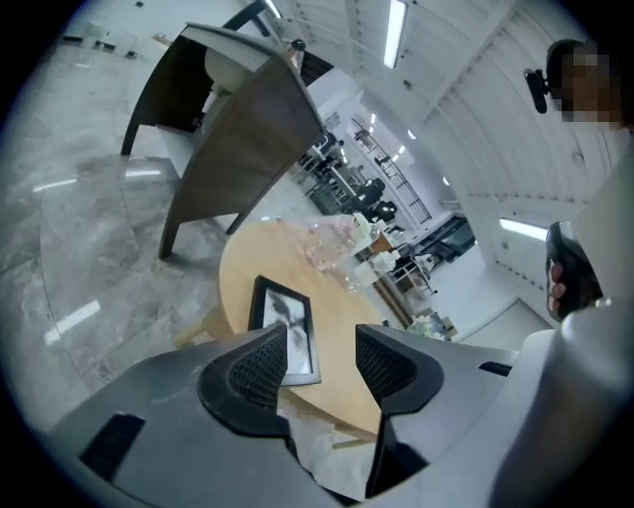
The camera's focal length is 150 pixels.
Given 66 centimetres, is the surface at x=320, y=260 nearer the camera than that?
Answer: Yes.
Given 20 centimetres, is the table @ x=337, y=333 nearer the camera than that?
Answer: No.
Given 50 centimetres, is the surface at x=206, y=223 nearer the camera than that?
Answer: No.
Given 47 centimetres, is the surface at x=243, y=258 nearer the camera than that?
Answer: Yes.
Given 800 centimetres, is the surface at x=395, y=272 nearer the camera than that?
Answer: Yes.
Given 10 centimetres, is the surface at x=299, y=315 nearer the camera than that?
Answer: No.
